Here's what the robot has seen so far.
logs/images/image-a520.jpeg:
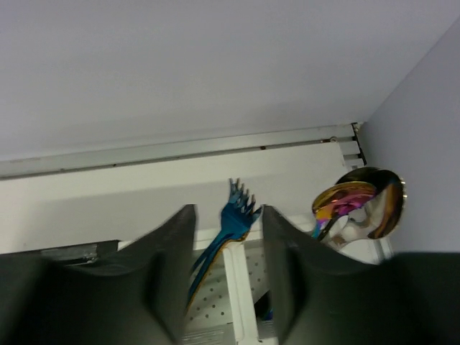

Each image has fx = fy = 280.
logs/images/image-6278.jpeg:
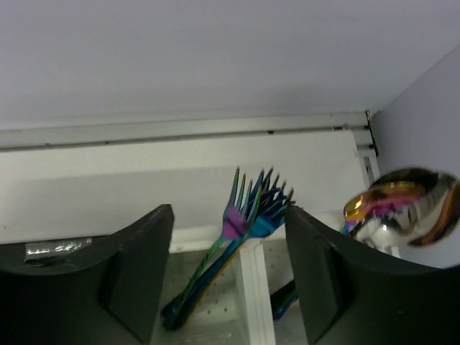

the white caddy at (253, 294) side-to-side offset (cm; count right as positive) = 1.8
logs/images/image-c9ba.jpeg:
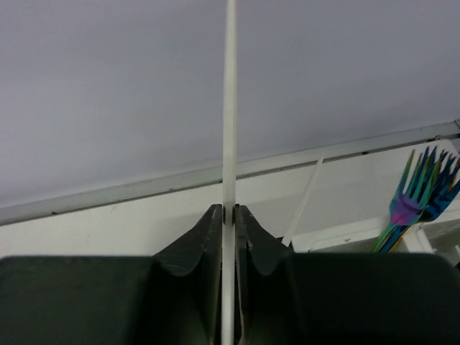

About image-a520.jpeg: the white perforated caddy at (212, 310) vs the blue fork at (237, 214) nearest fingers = blue fork
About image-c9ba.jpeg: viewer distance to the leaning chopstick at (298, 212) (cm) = 36.8
